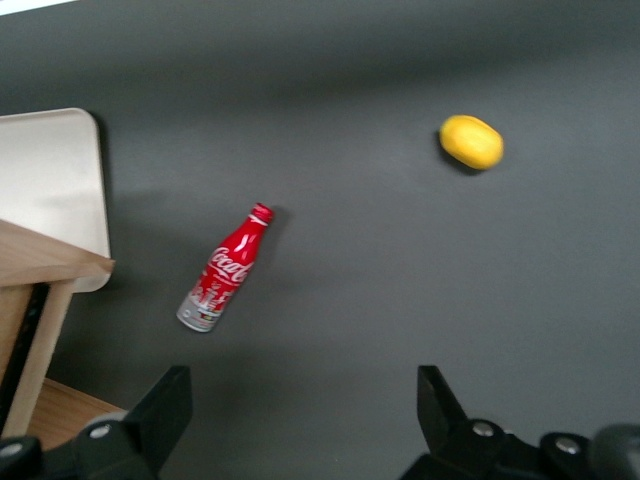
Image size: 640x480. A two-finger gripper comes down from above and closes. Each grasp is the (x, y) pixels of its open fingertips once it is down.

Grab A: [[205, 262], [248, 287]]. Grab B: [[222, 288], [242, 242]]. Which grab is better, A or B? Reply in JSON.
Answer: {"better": "A", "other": "too_narrow"}

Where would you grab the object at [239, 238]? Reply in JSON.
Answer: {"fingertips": [[211, 251], [253, 280]]}

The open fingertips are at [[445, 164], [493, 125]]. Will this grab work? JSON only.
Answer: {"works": true}

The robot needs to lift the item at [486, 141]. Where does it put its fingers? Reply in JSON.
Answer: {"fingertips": [[453, 168], [483, 119]]}

